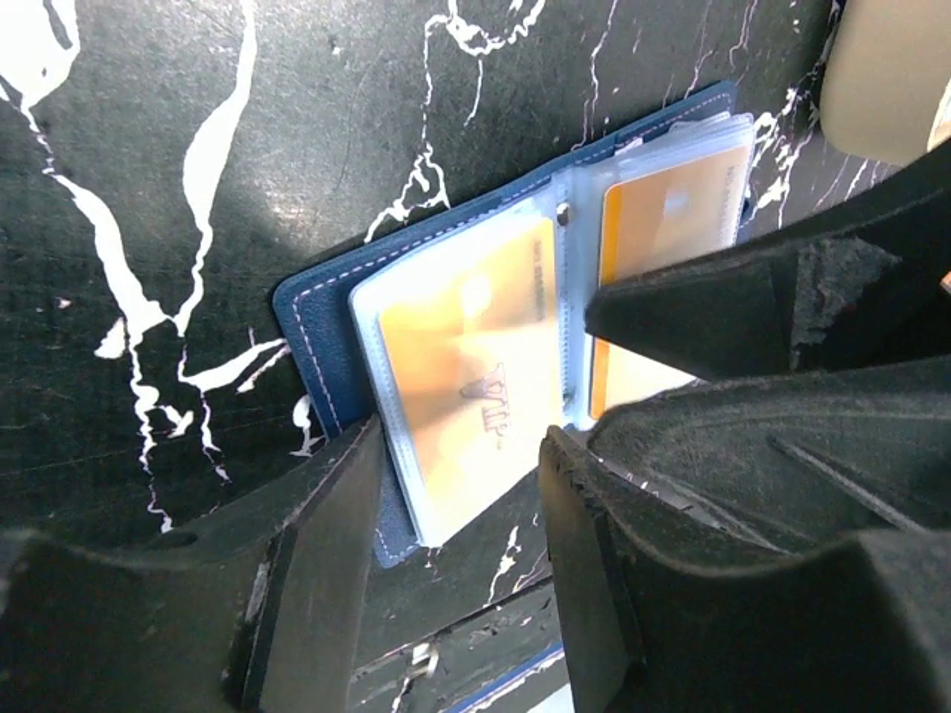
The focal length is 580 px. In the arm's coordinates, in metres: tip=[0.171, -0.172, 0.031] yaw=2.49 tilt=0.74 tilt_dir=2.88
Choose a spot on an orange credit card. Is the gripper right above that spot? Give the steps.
Orange credit card: at (470, 340)
Spot straight below the gripper: (442, 421)
Gap right in the picture ≈ 0.010 m
Gap up in the picture ≈ 0.020 m
Picture right, in the arm's axes = (cos(yaw), sin(yaw)) = (cos(2.49), sin(2.49)) = (-0.795, 0.606)
Picture up, in the arm's axes = (-sin(yaw), cos(yaw)) = (-0.606, -0.795)
Move = gap right · picture right + gap up · picture up = 0.010 · (-0.795, 0.606) + 0.020 · (-0.606, -0.795) = (-0.020, -0.010) m
New position = tip + move = (0.171, -0.172) + (-0.020, -0.010) = (0.151, -0.182) m
Distance to move = √((-0.020)² + (-0.010)²) = 0.022 m
Lined up (within 0.02 m)? 0.022 ≥ 0.02, so no
